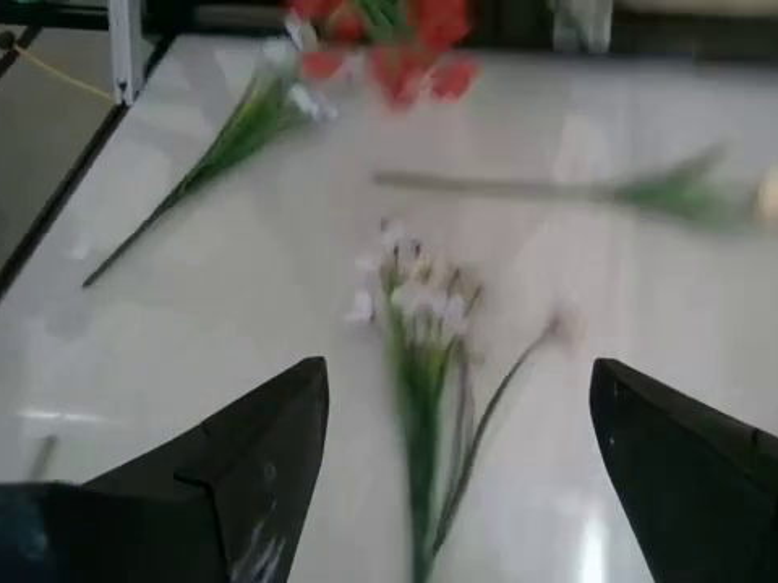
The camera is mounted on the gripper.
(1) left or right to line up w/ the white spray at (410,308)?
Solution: Left
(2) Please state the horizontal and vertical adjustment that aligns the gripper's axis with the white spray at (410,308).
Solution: Left 1.3 centimeters, down 6.7 centimeters
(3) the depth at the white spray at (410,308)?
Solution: 32.4 centimeters
